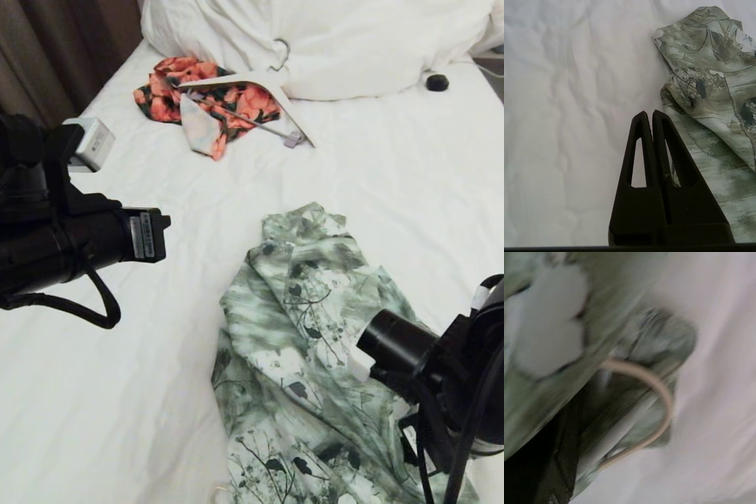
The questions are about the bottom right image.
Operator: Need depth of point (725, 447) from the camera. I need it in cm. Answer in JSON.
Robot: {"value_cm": 18.0}
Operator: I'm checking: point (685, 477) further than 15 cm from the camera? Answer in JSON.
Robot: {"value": true}
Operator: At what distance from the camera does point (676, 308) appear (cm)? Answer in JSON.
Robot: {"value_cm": 11.2}
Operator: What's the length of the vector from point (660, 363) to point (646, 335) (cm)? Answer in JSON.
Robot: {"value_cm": 1.6}
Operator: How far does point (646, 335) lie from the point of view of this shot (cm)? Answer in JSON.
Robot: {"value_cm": 11.9}
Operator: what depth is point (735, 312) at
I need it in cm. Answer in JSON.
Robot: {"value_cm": 11.7}
